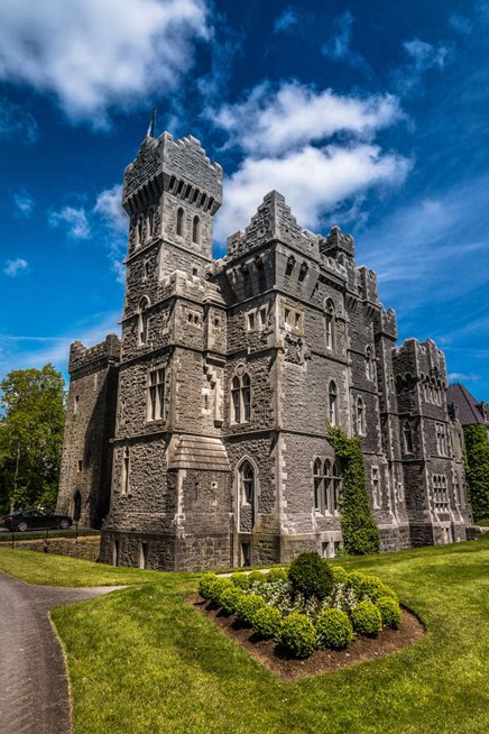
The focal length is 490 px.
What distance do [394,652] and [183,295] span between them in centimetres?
1863

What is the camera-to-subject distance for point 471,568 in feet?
52.4

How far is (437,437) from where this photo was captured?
119ft

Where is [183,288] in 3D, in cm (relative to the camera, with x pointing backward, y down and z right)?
(-2492, -396, -310)

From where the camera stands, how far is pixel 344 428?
87.3 feet

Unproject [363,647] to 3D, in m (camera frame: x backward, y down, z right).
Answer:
(-9.90, 5.62, 2.40)

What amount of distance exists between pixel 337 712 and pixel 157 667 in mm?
3373

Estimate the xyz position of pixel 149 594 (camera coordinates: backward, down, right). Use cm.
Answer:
(-1333, 616, -257)

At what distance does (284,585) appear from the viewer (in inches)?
486

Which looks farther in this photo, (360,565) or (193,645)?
(360,565)

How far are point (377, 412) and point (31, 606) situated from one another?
2302 cm

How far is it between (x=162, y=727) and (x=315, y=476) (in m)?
17.3

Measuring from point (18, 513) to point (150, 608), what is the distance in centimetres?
2554

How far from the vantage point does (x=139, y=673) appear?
885 centimetres

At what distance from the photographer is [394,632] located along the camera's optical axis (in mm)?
10666

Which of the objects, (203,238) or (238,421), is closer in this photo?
(238,421)

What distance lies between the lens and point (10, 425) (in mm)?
43012

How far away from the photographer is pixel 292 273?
2457 centimetres

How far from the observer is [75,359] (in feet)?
128

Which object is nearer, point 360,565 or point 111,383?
point 360,565

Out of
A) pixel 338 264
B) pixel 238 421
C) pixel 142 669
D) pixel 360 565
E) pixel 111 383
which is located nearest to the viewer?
pixel 142 669

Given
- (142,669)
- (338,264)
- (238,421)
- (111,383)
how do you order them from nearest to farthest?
(142,669) < (238,421) < (338,264) < (111,383)

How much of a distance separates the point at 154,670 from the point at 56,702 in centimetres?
172
